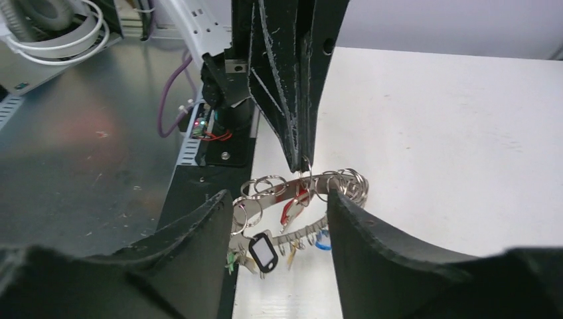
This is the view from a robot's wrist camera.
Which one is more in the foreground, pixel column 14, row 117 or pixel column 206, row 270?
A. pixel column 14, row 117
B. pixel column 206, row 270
B

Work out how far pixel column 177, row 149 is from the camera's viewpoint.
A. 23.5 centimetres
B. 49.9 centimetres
B

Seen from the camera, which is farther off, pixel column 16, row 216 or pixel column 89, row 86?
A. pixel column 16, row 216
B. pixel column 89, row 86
B

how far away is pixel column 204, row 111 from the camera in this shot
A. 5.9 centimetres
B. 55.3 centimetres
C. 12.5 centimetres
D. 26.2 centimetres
B

